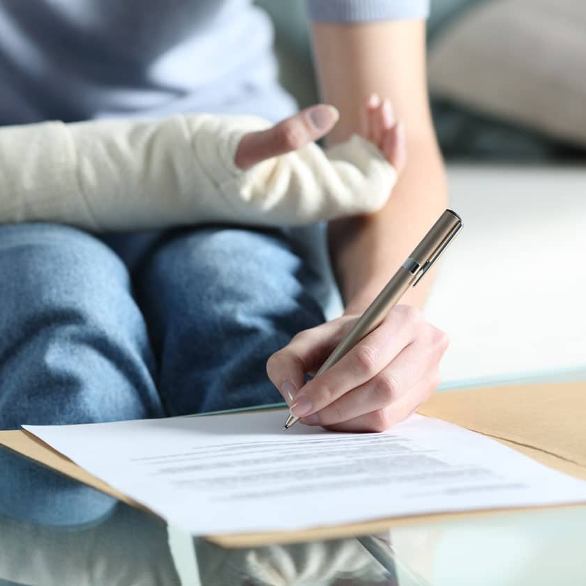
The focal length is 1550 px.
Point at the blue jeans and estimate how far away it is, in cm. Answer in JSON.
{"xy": [66, 316], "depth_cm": 87.8}
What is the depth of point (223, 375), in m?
0.903
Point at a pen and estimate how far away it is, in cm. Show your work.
Location: (396, 287)
Opposite edges: (282, 428), (458, 215)
Size in the image = sqrt((458 - 282)^2 + (428 - 215)^2) = 276 px
Actual size ≈ 13.8 cm
Distance from the camera = focal length * actual size / size in the image = 1550 * 13.8 / 276 = 77.5 cm
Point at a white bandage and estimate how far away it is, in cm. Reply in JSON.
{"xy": [105, 180], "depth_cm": 96.5}
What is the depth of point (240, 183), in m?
0.945
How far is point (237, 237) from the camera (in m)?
0.991
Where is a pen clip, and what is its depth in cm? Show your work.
Location: (437, 253)
Opposite edges: (413, 285), (461, 223)
Size in the image = sqrt((461 - 413)^2 + (285 - 223)^2) = 78 px
Actual size ≈ 4.0 cm
Distance from the camera = focal length * actual size / size in the image = 1550 * 4.0 / 78 = 79.5 cm
